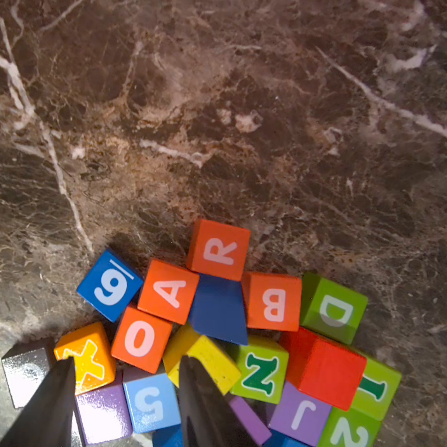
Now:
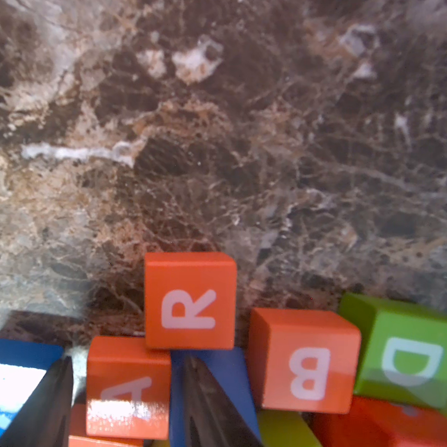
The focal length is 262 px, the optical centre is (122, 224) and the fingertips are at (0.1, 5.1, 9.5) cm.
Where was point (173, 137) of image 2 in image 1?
[227, 158]
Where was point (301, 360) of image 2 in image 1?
[269, 296]
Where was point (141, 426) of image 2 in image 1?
[176, 315]
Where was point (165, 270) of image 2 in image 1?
[211, 224]
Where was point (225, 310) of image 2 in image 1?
[240, 256]
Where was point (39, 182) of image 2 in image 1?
[145, 162]
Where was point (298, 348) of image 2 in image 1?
[268, 288]
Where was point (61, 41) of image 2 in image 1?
[177, 91]
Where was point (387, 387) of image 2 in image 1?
[320, 324]
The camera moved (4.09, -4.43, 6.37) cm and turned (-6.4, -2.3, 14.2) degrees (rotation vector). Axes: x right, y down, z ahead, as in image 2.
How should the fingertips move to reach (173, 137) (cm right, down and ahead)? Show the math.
Match in image 1: (227, 158)
Lens distortion: small
Corrected for the turn = (227, 158) rotated by (6.4, 2.3, -14.2) degrees = (220, 98)
Shift in x = 220 - 173 = 47 px
Pixels from centre = 220 - 122 = 98 px
Depth = (focal length × move right - pixels from centre × move ahead) / shift = (262 × 4.09 - 98 × 6.37) / 47 = (1071.58 - 624.26) / 47 = 447.32 / 47 = 9.5 cm
Right of the camera ≈ 1.9 cm
Down from the camera ≈ -2.9 cm
Offset = (right, down, depth) - fingertips = (1.9, -2.9, 9.5) - (0.1, 5.1, 9.5) = (1.8, -8.0, 0.0) cm
Between the fingers? no
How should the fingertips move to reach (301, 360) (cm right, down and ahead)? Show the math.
Match in image 1: (269, 296)
Lens distortion: small
Corrected for the turn = (269, 296) rotated by (6.4, 2.3, -14.2) degrees = (290, 228)
Shift in y = 228 - 360 = -132 px
Pixels from centre = 228 - 224 = 4 px
Depth = (focal length × move down - pixels from centre × move ahead) / shift = (262 × (-4.43) - 4 × 6.37) / (-132) = (-1160.66 - 25.48) / (-132) = -1186.14 / (-132) = 9.0 cm
Right of the camera ≈ 6.2 cm
Down from the camera ≈ 4.4 cm
Offset = (right, down, depth) - fingertips = (6.2, 4.4, 9.0) - (0.1, 5.1, 9.5) = (6.1, -0.7, -0.5) cm
Between the fingers? no
